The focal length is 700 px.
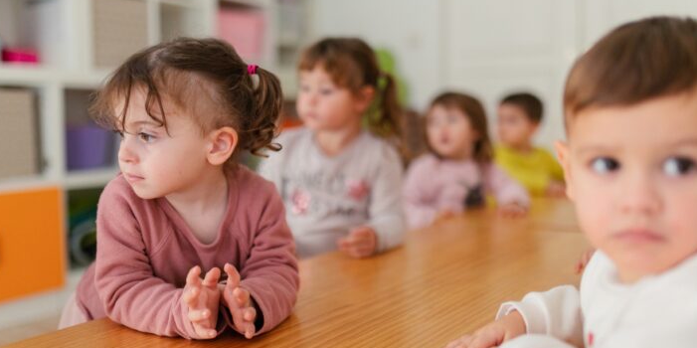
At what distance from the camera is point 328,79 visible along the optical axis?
5.85 feet

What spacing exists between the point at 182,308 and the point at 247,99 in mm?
320

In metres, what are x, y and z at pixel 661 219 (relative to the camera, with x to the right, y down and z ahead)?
(0.26, 0.04, 0.58)

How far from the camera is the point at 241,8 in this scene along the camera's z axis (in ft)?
11.7

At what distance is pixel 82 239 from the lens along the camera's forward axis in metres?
2.74

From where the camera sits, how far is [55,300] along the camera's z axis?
2568mm

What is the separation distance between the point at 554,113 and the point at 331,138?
2.03 metres

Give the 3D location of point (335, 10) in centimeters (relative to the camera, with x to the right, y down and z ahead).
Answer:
(-8, -97, 412)

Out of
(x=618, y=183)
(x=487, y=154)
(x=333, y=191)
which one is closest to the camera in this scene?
(x=618, y=183)

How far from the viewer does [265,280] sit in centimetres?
92

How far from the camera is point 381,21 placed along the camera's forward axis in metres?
4.04

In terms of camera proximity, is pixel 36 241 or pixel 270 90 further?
pixel 36 241

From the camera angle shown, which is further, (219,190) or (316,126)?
(316,126)

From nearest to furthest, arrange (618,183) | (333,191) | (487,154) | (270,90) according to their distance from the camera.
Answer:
(618,183) < (270,90) < (333,191) < (487,154)

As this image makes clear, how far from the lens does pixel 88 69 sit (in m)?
2.64

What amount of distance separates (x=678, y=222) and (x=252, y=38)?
3.08 m

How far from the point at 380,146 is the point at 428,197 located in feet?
1.83

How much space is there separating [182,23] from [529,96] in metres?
1.60

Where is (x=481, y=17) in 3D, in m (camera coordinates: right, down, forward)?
(0.72, -0.85, 3.78)

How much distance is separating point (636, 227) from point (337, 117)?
125 cm

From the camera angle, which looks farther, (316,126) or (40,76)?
(40,76)

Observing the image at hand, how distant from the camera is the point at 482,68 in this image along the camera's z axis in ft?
12.4

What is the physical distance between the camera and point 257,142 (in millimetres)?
1055
